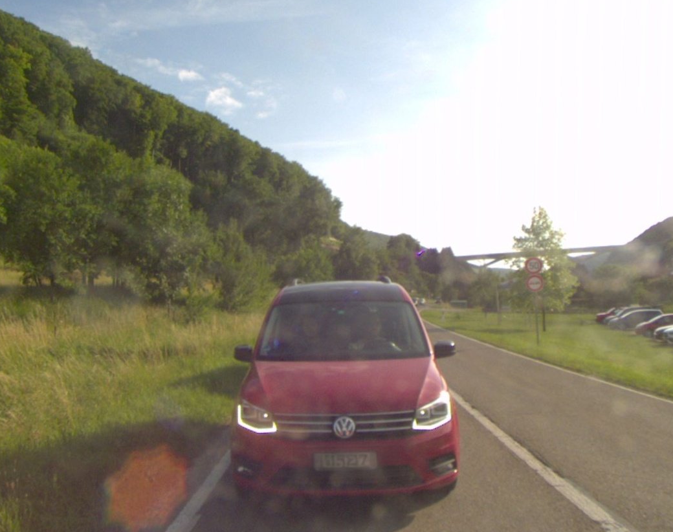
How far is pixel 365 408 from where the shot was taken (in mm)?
4203

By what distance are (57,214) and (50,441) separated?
18.5 m

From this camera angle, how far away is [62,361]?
13.7m

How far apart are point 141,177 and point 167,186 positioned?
4738 mm

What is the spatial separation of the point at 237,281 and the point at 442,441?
1133 inches

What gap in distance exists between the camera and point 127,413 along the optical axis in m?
8.78

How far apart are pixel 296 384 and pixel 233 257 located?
97.2 ft

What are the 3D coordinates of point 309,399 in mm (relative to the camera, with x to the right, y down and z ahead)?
(-206, 1004, 4327)

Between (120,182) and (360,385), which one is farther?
(120,182)

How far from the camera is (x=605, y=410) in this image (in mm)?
8566

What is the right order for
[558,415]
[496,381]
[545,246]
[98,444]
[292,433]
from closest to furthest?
[292,433]
[98,444]
[558,415]
[496,381]
[545,246]

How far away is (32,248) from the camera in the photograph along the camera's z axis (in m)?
24.1

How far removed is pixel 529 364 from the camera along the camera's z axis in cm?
1493

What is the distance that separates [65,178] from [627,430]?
23.8 meters

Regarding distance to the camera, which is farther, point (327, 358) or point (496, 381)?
point (496, 381)

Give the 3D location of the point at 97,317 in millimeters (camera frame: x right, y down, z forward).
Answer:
(-9760, 2141, 23693)

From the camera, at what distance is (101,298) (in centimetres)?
2892

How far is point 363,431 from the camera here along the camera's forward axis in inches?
156

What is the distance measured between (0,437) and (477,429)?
5.70m

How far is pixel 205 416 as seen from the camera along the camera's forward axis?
313 inches

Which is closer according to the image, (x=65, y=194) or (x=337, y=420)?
(x=337, y=420)

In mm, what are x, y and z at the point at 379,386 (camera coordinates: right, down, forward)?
(331, 950, 4572)

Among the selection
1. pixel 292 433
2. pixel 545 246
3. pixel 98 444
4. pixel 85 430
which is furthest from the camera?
pixel 545 246
